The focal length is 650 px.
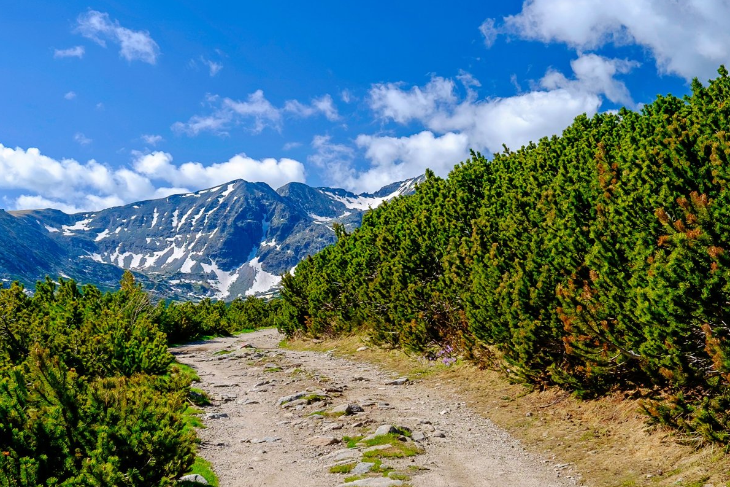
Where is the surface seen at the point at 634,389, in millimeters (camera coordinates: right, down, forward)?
(6008, 3271, 15041)

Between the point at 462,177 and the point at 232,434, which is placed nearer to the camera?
the point at 232,434

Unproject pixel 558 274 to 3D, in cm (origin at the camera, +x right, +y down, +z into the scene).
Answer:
(479, 79, 1664)

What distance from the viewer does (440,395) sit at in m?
21.8

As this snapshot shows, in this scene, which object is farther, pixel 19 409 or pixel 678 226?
pixel 678 226

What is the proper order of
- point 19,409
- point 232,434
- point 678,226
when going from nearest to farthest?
1. point 19,409
2. point 678,226
3. point 232,434

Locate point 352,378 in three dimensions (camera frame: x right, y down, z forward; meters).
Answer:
(-0.55, 5.48, 26.39)

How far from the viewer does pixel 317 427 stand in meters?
17.1

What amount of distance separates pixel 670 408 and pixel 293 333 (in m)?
40.1

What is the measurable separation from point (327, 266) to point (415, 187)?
11183 millimetres

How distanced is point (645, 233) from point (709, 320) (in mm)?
2204

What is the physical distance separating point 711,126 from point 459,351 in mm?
15409

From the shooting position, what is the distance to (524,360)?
17802mm

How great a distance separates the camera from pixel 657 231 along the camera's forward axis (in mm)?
12396

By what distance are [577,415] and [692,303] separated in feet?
19.5

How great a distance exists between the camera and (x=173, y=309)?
54940 millimetres

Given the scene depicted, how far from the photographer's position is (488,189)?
2682 cm

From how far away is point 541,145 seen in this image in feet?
79.0

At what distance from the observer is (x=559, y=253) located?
16.7 meters

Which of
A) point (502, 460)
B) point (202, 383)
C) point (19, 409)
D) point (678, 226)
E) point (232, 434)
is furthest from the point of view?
point (202, 383)

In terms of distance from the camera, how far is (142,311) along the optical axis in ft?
118

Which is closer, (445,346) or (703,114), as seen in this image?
(703,114)

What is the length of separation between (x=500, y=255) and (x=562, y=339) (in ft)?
16.4
